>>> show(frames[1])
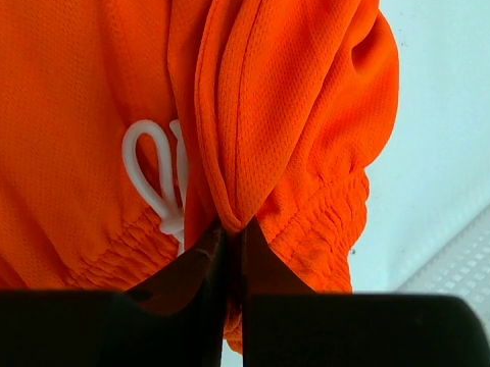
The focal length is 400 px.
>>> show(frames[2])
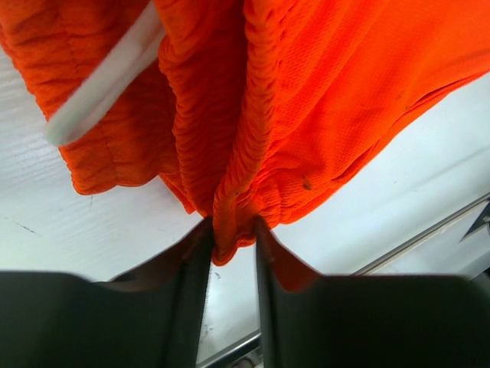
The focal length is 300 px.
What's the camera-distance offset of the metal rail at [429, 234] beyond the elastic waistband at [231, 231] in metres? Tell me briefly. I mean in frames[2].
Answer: 0.313m.
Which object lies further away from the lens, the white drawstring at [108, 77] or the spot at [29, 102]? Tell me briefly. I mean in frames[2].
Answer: the spot at [29, 102]
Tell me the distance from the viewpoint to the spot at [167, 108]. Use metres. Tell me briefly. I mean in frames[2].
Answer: I'd estimate 0.123m.
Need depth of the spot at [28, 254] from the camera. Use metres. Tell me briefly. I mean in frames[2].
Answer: The camera is 0.161m from the spot at [28, 254].
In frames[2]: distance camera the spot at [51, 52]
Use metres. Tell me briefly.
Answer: Somewhere near 0.094m.
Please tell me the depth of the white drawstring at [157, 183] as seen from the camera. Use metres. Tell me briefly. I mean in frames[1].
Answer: Approximately 0.185m.
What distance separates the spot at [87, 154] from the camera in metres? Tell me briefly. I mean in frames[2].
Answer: Approximately 0.116m.
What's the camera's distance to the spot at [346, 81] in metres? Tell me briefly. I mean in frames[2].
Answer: 0.168m, roughly.
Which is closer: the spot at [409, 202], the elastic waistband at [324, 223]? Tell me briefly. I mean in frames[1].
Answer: The elastic waistband at [324, 223], it seems.
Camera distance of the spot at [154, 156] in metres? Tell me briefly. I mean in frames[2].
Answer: 0.133m.
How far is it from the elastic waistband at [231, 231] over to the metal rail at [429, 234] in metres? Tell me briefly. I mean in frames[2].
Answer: roughly 0.428m
